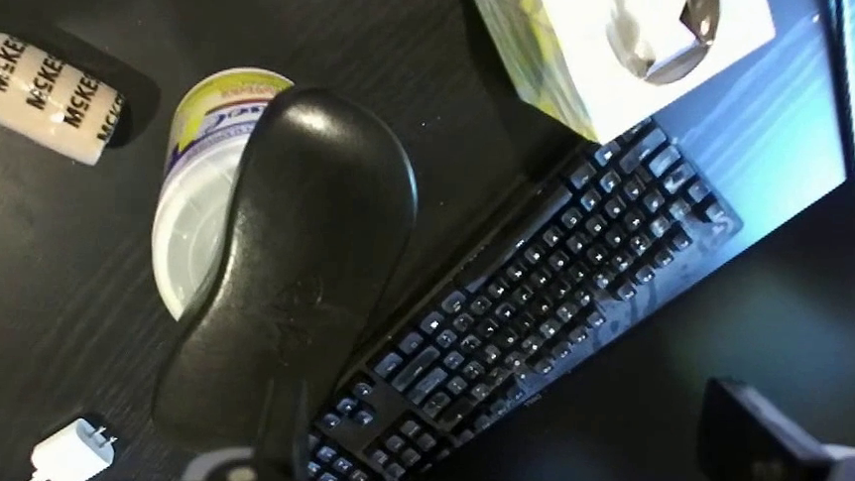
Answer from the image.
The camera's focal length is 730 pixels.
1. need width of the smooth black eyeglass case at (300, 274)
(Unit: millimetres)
Approx. 63 millimetres
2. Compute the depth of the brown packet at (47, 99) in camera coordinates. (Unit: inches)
Approx. 16.9 inches
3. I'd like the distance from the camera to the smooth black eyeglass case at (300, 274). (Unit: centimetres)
Approx. 28.3 centimetres
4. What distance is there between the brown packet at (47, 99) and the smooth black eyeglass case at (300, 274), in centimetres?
Approx. 24.7 centimetres
